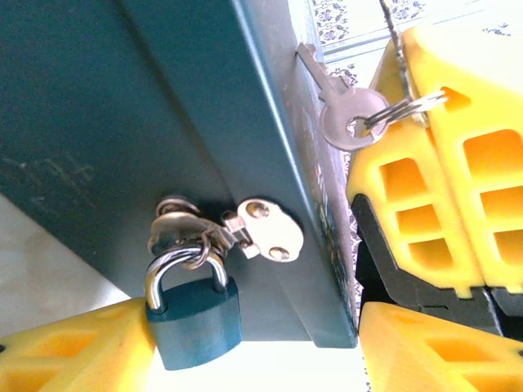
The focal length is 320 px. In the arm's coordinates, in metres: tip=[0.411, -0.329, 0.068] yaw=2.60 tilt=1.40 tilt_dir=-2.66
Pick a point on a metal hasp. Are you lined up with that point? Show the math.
Metal hasp: at (265, 233)
Going straight down, the gripper lands at: (259, 315)
Gap right in the picture ≈ -0.029 m
Gap up in the picture ≈ 0.012 m
Picture right, in the arm's axes = (cos(yaw), sin(yaw)) = (cos(2.60), sin(2.60)) = (-0.857, 0.516)
Picture up, in the arm's axes = (-sin(yaw), cos(yaw)) = (-0.516, -0.857)
Move = gap right × picture right + gap up × picture up = -0.029 × (-0.857, 0.516) + 0.012 × (-0.516, -0.857) = (0.019, -0.025) m
New position = tip + move = (0.411, -0.329) + (0.019, -0.025) = (0.430, -0.354) m
Distance to move = √(0.019² + (-0.025)²) = 0.031 m
Lined up (within 0.02 m)? 0.031 ≥ 0.02, so no
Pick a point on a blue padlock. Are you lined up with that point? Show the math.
Blue padlock: at (194, 318)
Going straight down, the gripper lands at: (259, 315)
Gap right in the picture ≈ -0.019 m
Gap up in the picture ≈ -0.004 m
Picture right, in the arm's axes = (cos(yaw), sin(yaw)) = (cos(2.60), sin(2.60)) = (-0.857, 0.516)
Picture up, in the arm's axes = (-sin(yaw), cos(yaw)) = (-0.516, -0.857)
Move = gap right × picture right + gap up × picture up = -0.019 × (-0.857, 0.516) + (-0.004) × (-0.516, -0.857) = (0.018, -0.006) m
New position = tip + move = (0.411, -0.329) + (0.018, -0.006) = (0.429, -0.335) m
Distance to move = √(0.018² + (-0.006)²) = 0.019 m
Lined up (within 0.02 m)? 0.019 < 0.02, so yes
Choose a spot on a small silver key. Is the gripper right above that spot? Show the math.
Small silver key: at (343, 114)
Going straight down, the gripper lands at: (259, 315)
Gap right in the picture ≈ -0.042 m (measured parallel to the ground, though from here the point appears right of the landing spot)
Gap up in the picture ≈ 0.031 m
Picture right, in the arm's axes = (cos(yaw), sin(yaw)) = (cos(2.60), sin(2.60)) = (-0.857, 0.516)
Picture up, in the arm's axes = (-sin(yaw), cos(yaw)) = (-0.516, -0.857)
Move = gap right × picture right + gap up × picture up = -0.042 × (-0.857, 0.516) + 0.031 × (-0.516, -0.857) = (0.020, -0.048) m
New position = tip + move = (0.411, -0.329) + (0.020, -0.048) = (0.431, -0.377) m
Distance to move = √(0.020² + (-0.048)²) = 0.052 m
Lined up (within 0.02 m)? 0.052 ≥ 0.02, so no
